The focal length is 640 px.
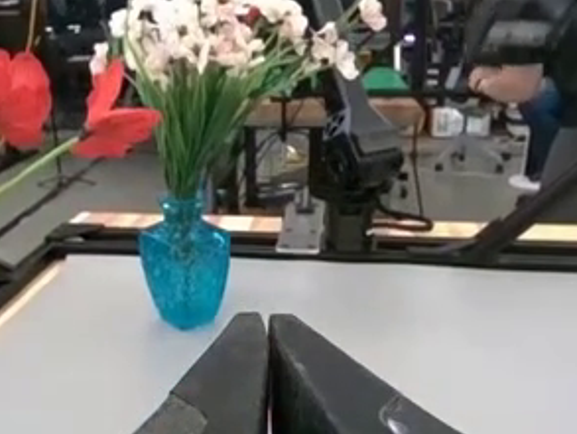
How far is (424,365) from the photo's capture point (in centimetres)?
55.0

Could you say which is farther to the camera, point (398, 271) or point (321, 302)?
point (398, 271)

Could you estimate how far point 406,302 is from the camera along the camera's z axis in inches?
26.08

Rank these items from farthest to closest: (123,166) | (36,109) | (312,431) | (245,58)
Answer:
(123,166), (245,58), (36,109), (312,431)

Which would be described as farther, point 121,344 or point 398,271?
point 398,271

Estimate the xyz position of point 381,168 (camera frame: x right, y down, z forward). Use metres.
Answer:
(0.098, -0.052, 0.722)

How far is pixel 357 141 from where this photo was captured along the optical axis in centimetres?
70.6

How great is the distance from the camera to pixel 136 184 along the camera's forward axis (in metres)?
4.10

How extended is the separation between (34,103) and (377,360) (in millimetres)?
419

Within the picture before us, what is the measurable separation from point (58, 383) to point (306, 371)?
483 millimetres

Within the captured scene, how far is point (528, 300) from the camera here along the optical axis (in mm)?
673

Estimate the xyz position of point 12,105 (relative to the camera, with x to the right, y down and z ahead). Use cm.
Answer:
(-9.1, -3.7, 20.1)

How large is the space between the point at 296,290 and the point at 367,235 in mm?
132

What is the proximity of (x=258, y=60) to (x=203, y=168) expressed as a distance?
113mm

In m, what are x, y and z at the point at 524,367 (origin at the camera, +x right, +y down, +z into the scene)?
(0.192, 0.125, 0.551)

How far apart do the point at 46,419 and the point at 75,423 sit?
0.03 metres

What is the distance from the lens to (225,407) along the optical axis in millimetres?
71

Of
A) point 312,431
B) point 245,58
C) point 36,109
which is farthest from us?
point 245,58

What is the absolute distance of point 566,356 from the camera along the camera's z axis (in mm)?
571

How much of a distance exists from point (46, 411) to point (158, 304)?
0.546ft

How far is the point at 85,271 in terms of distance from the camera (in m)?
0.73

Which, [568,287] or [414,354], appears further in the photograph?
[568,287]

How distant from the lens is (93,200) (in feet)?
12.38
